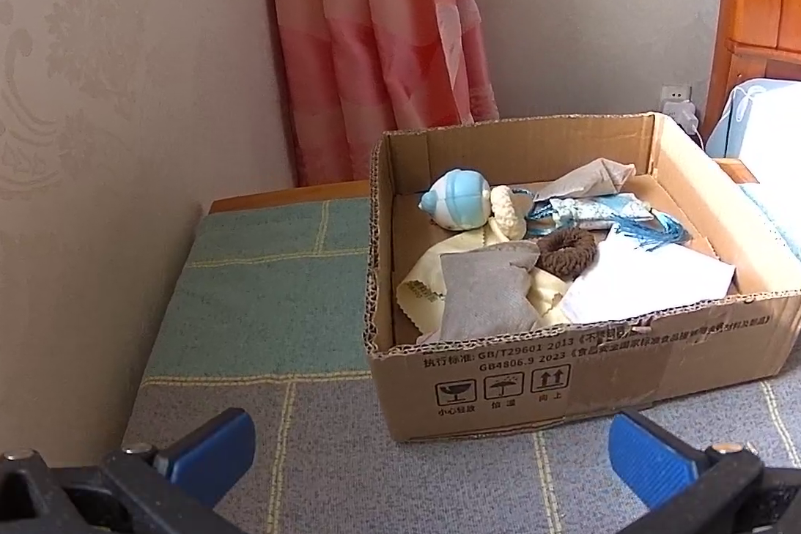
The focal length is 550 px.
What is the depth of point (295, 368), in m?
0.348
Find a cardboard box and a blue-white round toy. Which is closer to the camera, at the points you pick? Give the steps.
Cardboard box: at (566, 373), depth ≈ 26.8 cm
Blue-white round toy: at (456, 201), depth ≈ 39.1 cm
Compare the depths: 26.8 < 39.1
Closer: cardboard box
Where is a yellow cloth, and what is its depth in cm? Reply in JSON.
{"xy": [423, 290], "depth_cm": 36.0}
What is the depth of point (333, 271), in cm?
41.9
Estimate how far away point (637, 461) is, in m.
0.116
